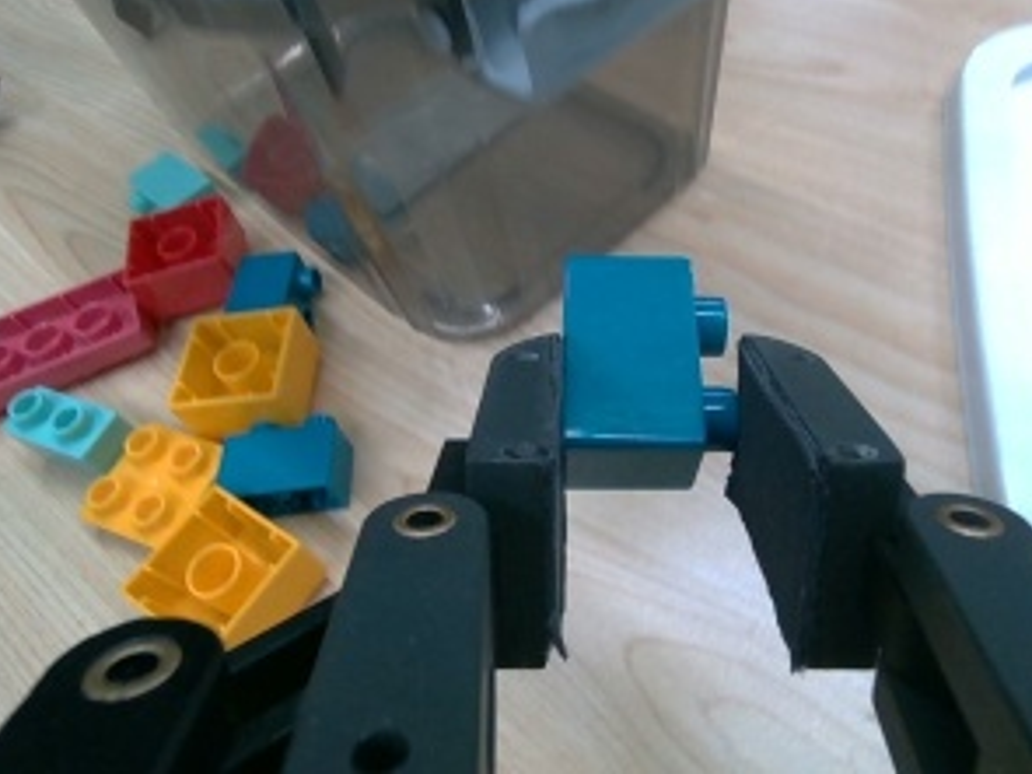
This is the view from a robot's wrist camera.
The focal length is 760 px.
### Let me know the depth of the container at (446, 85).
That's 147 millimeters.

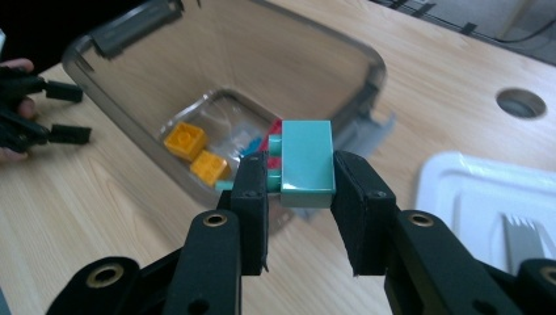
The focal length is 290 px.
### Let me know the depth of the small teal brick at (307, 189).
That's 92 millimeters.

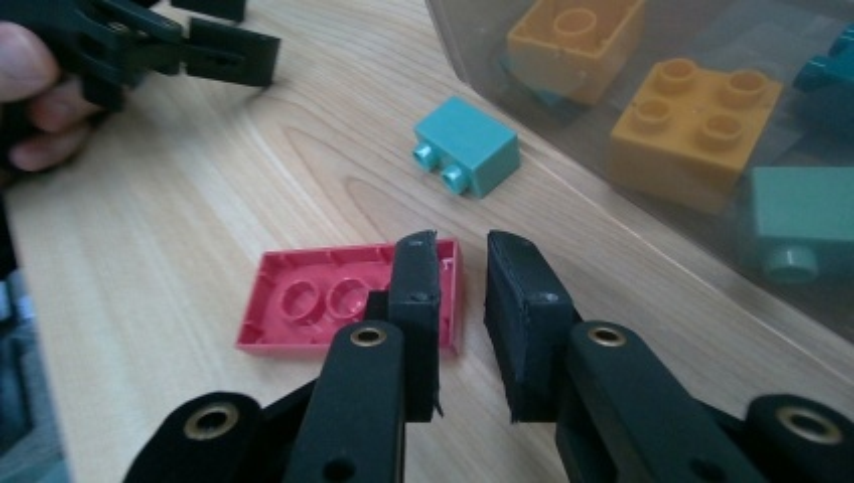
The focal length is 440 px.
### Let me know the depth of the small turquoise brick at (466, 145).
That's 139 millimeters.

